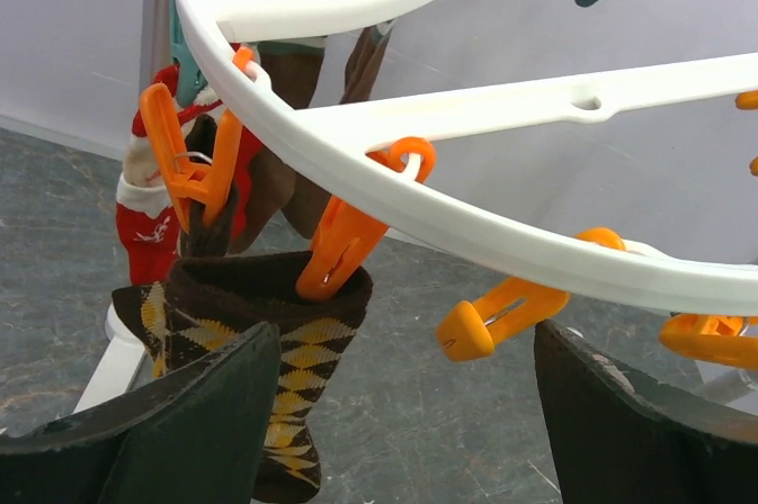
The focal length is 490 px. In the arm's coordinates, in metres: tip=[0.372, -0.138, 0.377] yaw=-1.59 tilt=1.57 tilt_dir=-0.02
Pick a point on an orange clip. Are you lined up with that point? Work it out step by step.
Orange clip: pixel (349, 233)
Spot straight below the gripper: (405, 332)
Gap right in the image ≈ -0.022 m
Gap up in the image ≈ 0.030 m
Image right, in the arm's axes = (cos(yaw), sin(yaw)) = (cos(-1.59), sin(-1.59)) = (-0.019, -1.000)
Image up, in the arm's axes = (-sin(yaw), cos(yaw)) = (1.000, -0.019)
Move = gap right * image right + gap up * image up = -0.022 * (-0.019, -1.000) + 0.030 * (1.000, -0.019) = (0.030, 0.021) m
Goal = tip + move = (0.372, -0.138) + (0.030, 0.021) = (0.402, -0.117) m
Length of the move = sqrt(0.030^2 + 0.021^2) = 0.037 m
Lined up (within 0.02 m)? 0.037 >= 0.02, so no
